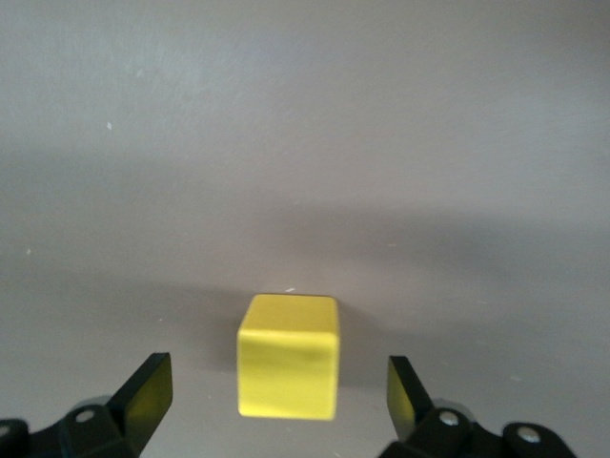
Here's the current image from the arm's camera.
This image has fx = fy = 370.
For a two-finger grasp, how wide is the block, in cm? 5.0 cm
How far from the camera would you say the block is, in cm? 18.0 cm
